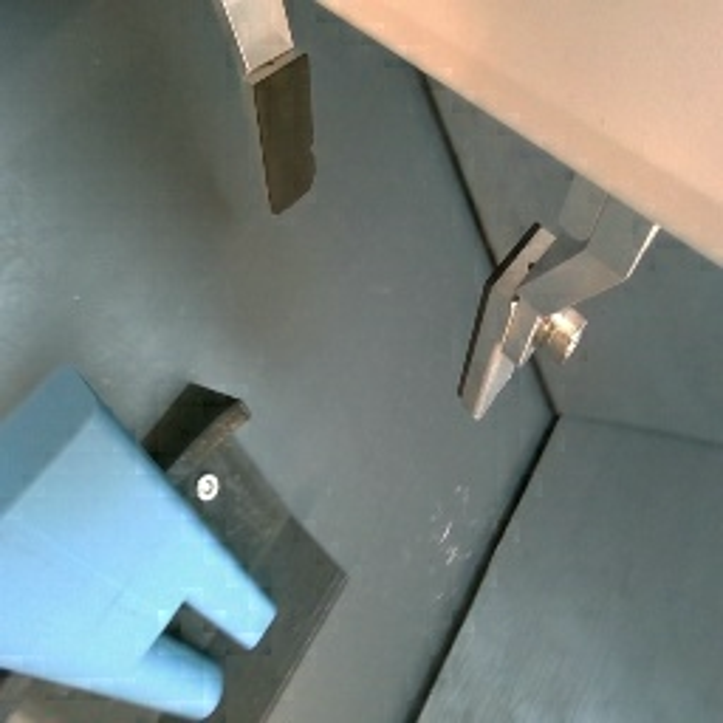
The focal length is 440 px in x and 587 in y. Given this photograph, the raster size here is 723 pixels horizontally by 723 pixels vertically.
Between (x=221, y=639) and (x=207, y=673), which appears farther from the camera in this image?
(x=221, y=639)

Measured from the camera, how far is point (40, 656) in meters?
0.113

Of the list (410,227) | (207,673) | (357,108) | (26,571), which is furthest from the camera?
(410,227)

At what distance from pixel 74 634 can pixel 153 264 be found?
0.129 m

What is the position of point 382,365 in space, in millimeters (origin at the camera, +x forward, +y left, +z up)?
(285, -19, -2)

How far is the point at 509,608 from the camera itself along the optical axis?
0.321 metres

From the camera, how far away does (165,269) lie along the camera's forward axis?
21.2 cm

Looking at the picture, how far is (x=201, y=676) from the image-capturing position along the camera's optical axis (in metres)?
0.192

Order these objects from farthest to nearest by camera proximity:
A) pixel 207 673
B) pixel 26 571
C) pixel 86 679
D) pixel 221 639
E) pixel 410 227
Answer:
pixel 410 227 → pixel 221 639 → pixel 207 673 → pixel 86 679 → pixel 26 571

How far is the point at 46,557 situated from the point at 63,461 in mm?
20

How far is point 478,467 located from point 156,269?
247 mm

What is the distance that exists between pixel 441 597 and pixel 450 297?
0.163 meters

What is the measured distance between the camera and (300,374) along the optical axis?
25.3cm

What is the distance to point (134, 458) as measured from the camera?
115mm

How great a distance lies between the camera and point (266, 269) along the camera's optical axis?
24.0 centimetres

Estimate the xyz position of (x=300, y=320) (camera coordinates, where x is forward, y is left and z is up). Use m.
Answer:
(0.252, 0.030, 0.017)

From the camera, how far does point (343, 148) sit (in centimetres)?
26.4

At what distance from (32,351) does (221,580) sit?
0.108 metres

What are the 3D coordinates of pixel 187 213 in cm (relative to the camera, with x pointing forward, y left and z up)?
(21.7, 8.2, 5.5)

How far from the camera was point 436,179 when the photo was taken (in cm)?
30.6

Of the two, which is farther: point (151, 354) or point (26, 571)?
point (151, 354)

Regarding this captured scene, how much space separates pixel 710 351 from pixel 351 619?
12.11 inches

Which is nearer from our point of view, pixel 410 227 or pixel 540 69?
pixel 540 69
